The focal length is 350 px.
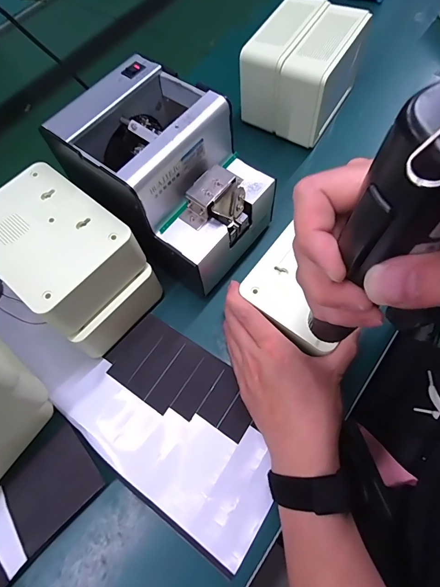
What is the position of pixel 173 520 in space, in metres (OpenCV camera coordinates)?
(-0.040, 0.193, 0.307)

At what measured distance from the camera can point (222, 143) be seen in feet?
1.163

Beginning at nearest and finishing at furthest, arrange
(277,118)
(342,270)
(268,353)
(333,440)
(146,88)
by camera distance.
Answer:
(342,270), (333,440), (268,353), (146,88), (277,118)

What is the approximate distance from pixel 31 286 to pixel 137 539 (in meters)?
0.232

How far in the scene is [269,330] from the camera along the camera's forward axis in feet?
1.025

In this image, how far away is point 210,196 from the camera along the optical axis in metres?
0.317

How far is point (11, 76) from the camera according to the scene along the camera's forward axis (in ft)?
2.050

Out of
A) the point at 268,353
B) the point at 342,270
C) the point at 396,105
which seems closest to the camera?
the point at 342,270

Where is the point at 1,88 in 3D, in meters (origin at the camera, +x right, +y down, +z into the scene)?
(-0.403, -0.380, 0.627)

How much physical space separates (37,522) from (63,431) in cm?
7.2

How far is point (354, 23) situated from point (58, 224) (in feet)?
1.357

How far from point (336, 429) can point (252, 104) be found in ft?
1.288

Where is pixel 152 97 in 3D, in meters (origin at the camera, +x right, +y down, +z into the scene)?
(-0.068, -0.199, 0.346)

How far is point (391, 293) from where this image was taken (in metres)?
0.133

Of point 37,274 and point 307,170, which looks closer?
point 37,274

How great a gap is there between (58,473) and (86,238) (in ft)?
0.689

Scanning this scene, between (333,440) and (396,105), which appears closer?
(333,440)

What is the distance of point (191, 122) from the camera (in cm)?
29.6

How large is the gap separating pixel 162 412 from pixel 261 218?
230mm

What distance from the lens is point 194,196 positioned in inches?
12.57

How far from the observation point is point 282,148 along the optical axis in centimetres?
47.0

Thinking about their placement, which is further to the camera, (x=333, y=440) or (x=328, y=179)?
(x=333, y=440)

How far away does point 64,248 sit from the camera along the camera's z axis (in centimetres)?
29.6
